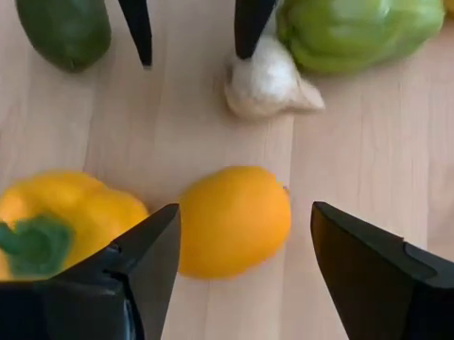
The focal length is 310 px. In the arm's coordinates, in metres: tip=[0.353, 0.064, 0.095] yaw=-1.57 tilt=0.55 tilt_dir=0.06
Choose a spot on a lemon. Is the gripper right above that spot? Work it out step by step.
Lemon: pixel (234, 219)
Spot straight below the gripper: (240, 224)
Gap right in the picture ≈ -0.003 m
Gap up in the picture ≈ 0.003 m
Picture right, in the arm's axes = (cos(yaw), sin(yaw)) = (cos(-1.57), sin(-1.57)) = (0.001, -1.000)
Picture up, in the arm's axes = (-sin(yaw), cos(yaw)) = (1.000, 0.001)
Move = gap right * picture right + gap up * picture up = -0.003 * (0.001, -1.000) + 0.003 * (1.000, 0.001) = (0.003, 0.003) m
New position = tip + move = (0.353, 0.064) + (0.003, 0.003) = (0.356, 0.067) m
Distance to move = sqrt(0.003^2 + 0.003^2) = 0.004 m
Lined up (within 0.02 m)? 0.004 < 0.02, so yes
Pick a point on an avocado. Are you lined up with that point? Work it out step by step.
Avocado: pixel (64, 33)
Spot straight below the gripper: (240, 224)
Gap right in the picture ≈ -0.102 m
Gap up in the picture ≈ 0.112 m
Picture right, in the arm's axes = (cos(yaw), sin(yaw)) = (cos(-1.57), sin(-1.57)) = (0.001, -1.000)
Picture up, in the arm's axes = (-sin(yaw), cos(yaw)) = (1.000, 0.001)
Move = gap right * picture right + gap up * picture up = -0.102 * (0.001, -1.000) + 0.112 * (1.000, 0.001) = (0.112, 0.102) m
New position = tip + move = (0.353, 0.064) + (0.112, 0.102) = (0.465, 0.166) m
Distance to move = sqrt(0.112^2 + 0.102^2) = 0.151 m
Lined up (within 0.02 m)? 0.151 >= 0.02, so no
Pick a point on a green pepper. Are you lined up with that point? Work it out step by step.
Green pepper: pixel (357, 29)
Spot straight below the gripper: (240, 224)
Gap right in the picture ≈ 0.066 m
Gap up in the picture ≈ 0.106 m
Picture right, in the arm's axes = (cos(yaw), sin(yaw)) = (cos(-1.57), sin(-1.57)) = (0.001, -1.000)
Picture up, in the arm's axes = (-sin(yaw), cos(yaw)) = (1.000, 0.001)
Move = gap right * picture right + gap up * picture up = 0.066 * (0.001, -1.000) + 0.106 * (1.000, 0.001) = (0.106, -0.066) m
New position = tip + move = (0.353, 0.064) + (0.106, -0.066) = (0.459, -0.002) m
Distance to move = sqrt(0.106^2 + (-0.066)^2) = 0.125 m
Lined up (within 0.02 m)? 0.125 >= 0.02, so no
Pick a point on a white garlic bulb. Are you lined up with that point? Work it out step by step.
White garlic bulb: pixel (267, 79)
Spot straight below the gripper: (240, 224)
Gap right in the picture ≈ 0.016 m
Gap up in the picture ≈ 0.082 m
Picture right, in the arm's axes = (cos(yaw), sin(yaw)) = (cos(-1.57), sin(-1.57)) = (0.001, -1.000)
Picture up, in the arm's axes = (-sin(yaw), cos(yaw)) = (1.000, 0.001)
Move = gap right * picture right + gap up * picture up = 0.016 * (0.001, -1.000) + 0.082 * (1.000, 0.001) = (0.082, -0.016) m
New position = tip + move = (0.353, 0.064) + (0.082, -0.016) = (0.435, 0.048) m
Distance to move = sqrt(0.082^2 + (-0.016)^2) = 0.084 m
Lined up (within 0.02 m)? 0.084 >= 0.02, so no
